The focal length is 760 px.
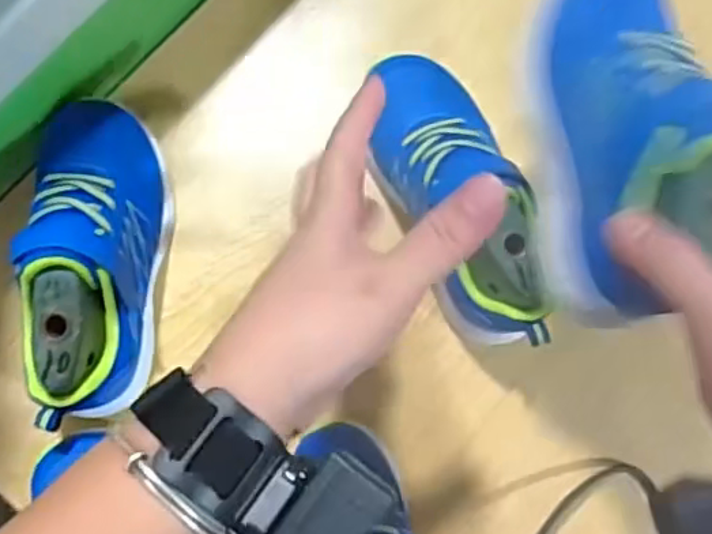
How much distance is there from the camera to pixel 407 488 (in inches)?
18.71

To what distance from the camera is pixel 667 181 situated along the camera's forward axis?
344mm

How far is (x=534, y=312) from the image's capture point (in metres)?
0.431

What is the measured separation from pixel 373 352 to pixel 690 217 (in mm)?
160

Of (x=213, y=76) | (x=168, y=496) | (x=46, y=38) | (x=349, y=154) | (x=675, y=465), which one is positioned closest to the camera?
(x=168, y=496)

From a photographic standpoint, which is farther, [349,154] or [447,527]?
[447,527]

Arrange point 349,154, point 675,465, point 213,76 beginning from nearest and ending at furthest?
point 349,154 → point 675,465 → point 213,76

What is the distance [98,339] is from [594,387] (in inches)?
11.88

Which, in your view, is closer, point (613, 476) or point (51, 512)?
point (51, 512)

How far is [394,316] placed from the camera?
0.284 m

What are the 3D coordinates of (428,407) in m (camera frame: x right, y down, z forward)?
(0.046, 0.090, 0.488)

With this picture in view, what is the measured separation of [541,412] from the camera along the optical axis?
1.621 ft

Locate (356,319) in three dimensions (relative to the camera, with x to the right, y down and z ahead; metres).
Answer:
(0.000, 0.019, 0.278)

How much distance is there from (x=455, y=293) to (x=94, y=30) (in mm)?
287

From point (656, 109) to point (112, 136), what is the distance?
0.308 m

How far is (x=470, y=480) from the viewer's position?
0.485 metres

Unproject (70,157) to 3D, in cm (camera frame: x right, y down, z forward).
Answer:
(-16.9, -6.5, 45.2)

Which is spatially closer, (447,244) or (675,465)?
(447,244)

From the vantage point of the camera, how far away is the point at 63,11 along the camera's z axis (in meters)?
0.406

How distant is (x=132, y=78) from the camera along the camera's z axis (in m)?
0.503

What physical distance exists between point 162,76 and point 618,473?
15.44 inches

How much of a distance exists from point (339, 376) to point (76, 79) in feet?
1.020

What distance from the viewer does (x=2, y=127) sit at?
453mm
